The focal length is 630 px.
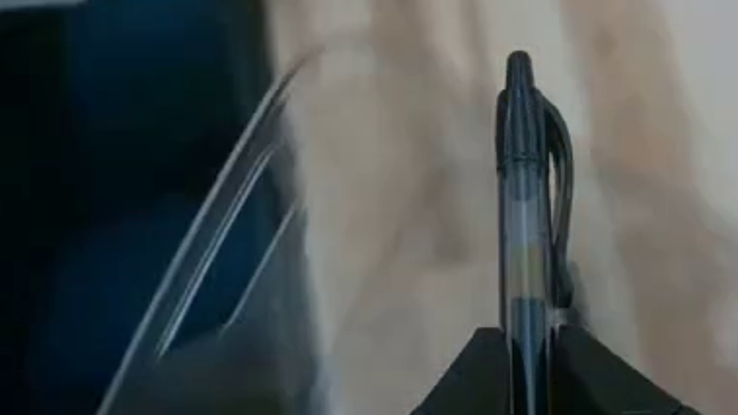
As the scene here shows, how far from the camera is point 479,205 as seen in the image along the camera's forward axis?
0.270 meters

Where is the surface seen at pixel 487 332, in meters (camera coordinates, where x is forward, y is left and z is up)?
(0.100, -0.019, -0.020)

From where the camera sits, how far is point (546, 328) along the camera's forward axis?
0.104m

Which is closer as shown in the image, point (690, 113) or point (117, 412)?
point (117, 412)

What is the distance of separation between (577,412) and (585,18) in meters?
0.221

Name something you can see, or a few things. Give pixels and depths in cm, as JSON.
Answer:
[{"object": "black pen", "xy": [518, 219], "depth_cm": 11.4}]

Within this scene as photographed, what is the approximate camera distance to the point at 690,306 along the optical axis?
226mm

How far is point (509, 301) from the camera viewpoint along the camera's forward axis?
0.109m

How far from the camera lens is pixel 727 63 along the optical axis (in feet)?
0.766

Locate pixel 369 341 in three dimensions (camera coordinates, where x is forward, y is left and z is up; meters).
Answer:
(0.284, -0.001, -0.060)

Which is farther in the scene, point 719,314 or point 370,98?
point 370,98

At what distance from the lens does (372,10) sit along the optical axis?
1.012 feet

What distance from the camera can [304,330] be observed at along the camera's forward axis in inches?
11.81

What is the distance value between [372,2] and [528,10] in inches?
3.02

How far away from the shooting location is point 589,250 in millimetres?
246

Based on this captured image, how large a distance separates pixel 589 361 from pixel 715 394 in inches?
6.76

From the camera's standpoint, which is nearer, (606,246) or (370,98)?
(606,246)

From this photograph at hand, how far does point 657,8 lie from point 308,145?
0.168 metres
